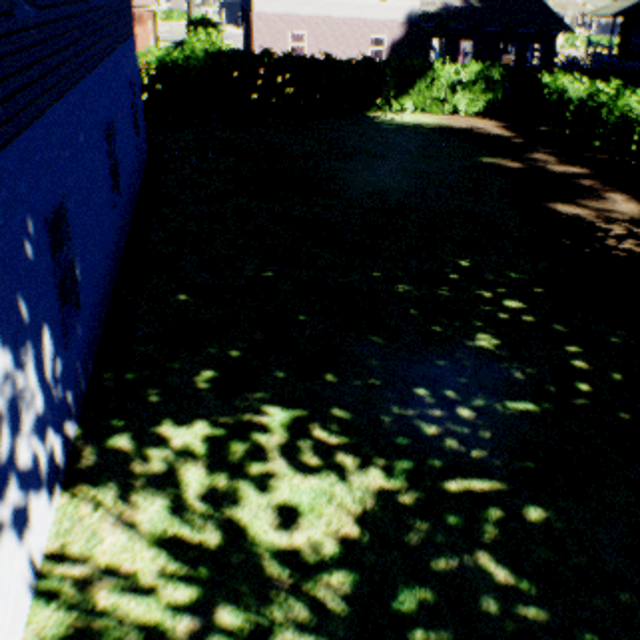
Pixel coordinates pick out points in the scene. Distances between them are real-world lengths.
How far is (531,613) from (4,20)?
272 inches

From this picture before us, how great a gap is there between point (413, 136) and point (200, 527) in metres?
19.8

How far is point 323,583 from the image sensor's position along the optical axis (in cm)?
603

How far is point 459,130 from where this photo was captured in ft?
81.9

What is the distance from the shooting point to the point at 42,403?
6.61m

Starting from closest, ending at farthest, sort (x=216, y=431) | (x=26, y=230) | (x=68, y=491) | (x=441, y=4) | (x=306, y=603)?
(x=306, y=603)
(x=26, y=230)
(x=68, y=491)
(x=216, y=431)
(x=441, y=4)

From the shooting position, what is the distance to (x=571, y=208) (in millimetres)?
15990

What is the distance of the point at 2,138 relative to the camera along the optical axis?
5637 millimetres

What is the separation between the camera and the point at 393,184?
17.6m

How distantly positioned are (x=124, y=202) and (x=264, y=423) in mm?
7334

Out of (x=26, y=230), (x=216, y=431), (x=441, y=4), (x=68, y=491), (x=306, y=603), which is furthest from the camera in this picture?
(x=441, y=4)

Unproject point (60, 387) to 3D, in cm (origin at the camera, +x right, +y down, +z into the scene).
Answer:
(-268, 67, 736)

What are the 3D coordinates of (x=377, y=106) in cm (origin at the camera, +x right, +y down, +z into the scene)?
(270, -964, 2776)

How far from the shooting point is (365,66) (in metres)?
26.8

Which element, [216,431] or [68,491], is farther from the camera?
[216,431]

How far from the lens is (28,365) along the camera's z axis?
618cm

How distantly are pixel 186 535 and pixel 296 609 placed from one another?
1.38m

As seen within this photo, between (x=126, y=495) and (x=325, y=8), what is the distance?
120ft

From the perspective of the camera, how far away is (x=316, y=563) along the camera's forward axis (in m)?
6.23

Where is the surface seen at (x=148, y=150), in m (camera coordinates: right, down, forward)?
(-5.14, -5.34, 20.30)

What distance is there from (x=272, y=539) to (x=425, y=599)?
5.19 ft

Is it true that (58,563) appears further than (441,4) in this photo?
No

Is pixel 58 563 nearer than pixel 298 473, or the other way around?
pixel 58 563
